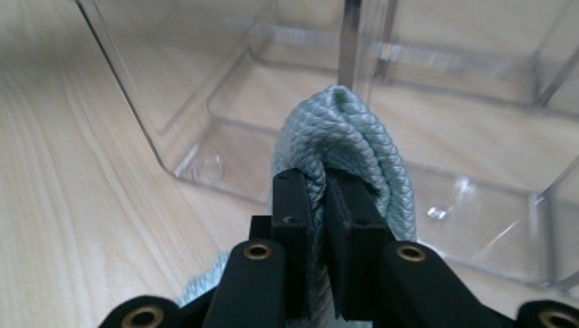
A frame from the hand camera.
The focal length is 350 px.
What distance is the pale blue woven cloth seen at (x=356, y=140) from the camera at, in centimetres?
9.5 cm
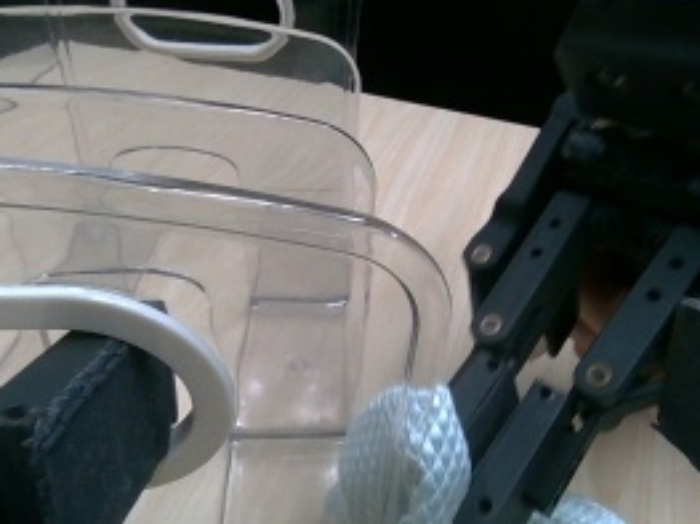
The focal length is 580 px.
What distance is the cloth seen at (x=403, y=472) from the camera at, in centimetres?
11.0 cm
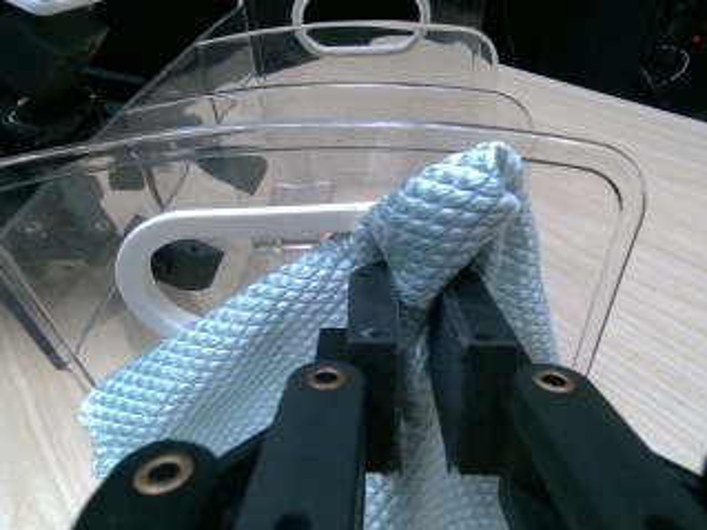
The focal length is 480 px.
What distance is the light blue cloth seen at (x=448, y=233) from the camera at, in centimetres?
8.6 cm
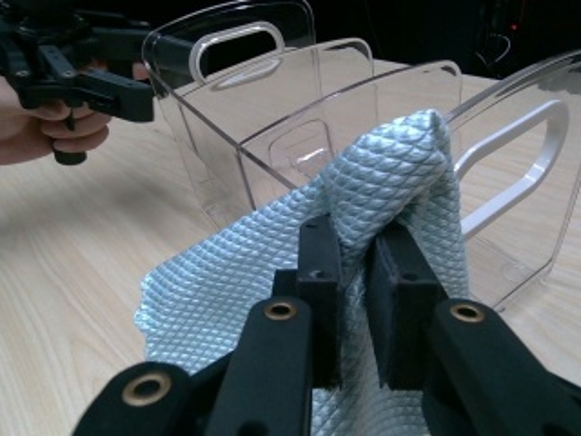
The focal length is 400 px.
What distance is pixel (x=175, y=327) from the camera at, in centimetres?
12.7 cm
